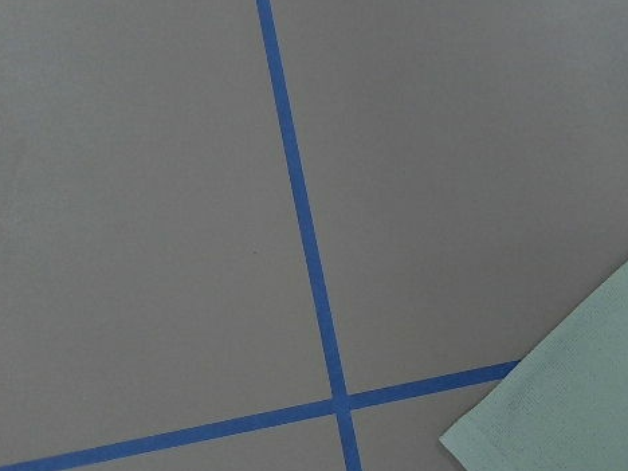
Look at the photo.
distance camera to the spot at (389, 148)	17.7 inches.
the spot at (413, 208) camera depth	17.3 inches.
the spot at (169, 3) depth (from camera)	19.2 inches.
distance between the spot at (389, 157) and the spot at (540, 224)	4.6 inches.
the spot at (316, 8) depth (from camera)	18.8 inches.
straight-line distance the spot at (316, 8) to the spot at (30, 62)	8.6 inches.
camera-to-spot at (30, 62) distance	19.2 inches.
